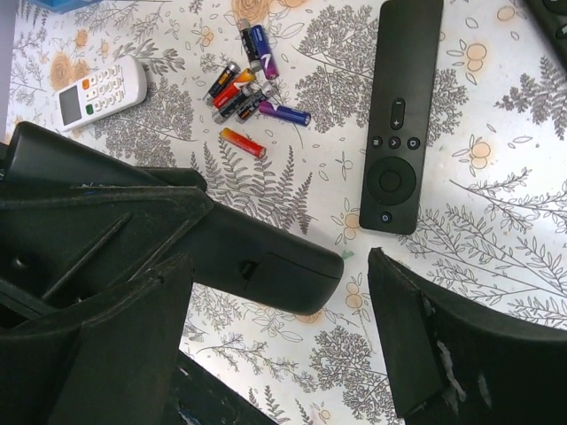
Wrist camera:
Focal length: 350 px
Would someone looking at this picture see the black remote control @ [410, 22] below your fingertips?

no

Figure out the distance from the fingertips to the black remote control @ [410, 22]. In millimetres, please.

approx. 176 millimeters

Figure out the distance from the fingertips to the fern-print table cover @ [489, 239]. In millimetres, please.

approx. 147 millimeters

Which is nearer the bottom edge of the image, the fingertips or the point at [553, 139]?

the fingertips

